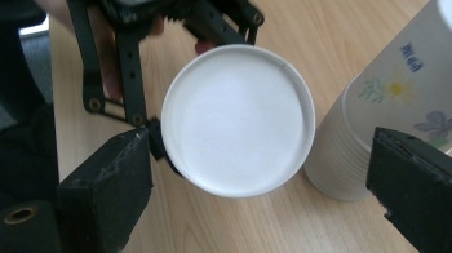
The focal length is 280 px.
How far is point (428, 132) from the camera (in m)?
0.14
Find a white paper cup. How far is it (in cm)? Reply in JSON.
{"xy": [238, 115], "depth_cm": 14.4}
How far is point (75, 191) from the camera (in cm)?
6.2
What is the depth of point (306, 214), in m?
0.25
